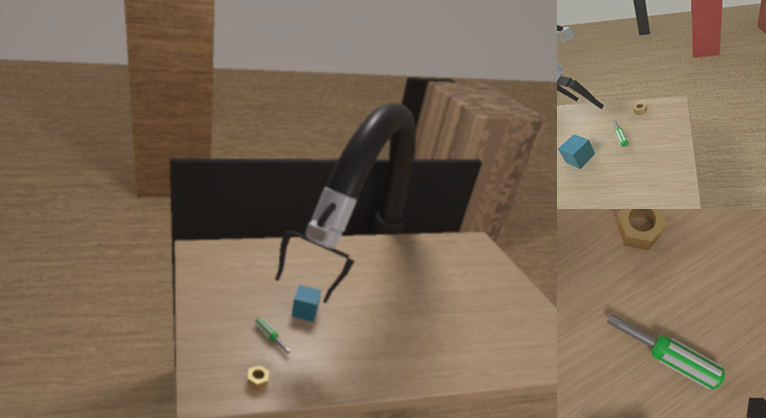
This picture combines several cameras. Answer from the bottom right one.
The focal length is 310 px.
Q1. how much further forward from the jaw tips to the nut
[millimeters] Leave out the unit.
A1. 178

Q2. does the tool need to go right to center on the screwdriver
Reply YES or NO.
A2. YES.

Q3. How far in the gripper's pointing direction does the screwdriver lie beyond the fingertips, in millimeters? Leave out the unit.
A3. 108

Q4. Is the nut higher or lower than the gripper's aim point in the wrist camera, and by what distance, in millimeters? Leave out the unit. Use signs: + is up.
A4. +88

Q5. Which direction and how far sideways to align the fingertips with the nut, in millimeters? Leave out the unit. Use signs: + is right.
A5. +4

